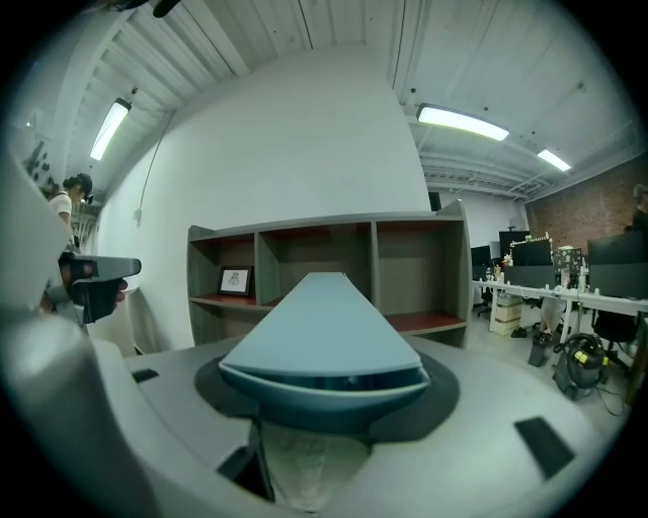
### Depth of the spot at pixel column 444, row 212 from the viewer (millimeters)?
382 mm.

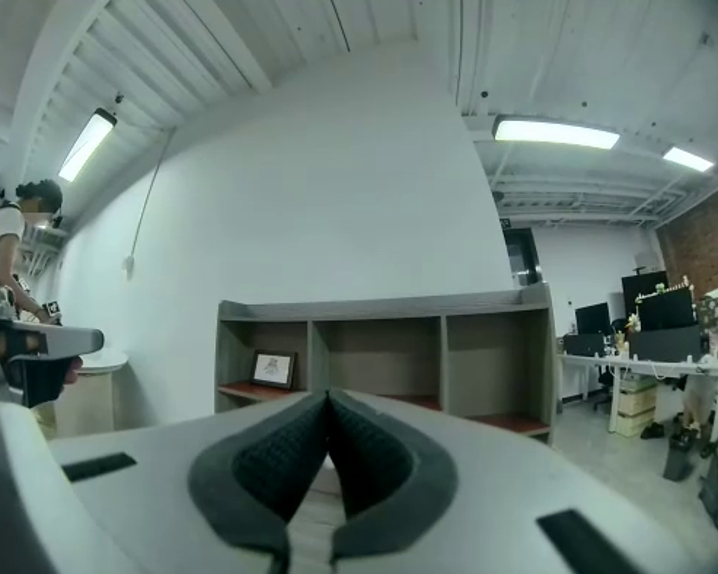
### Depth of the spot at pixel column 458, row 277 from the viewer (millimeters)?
613 mm.

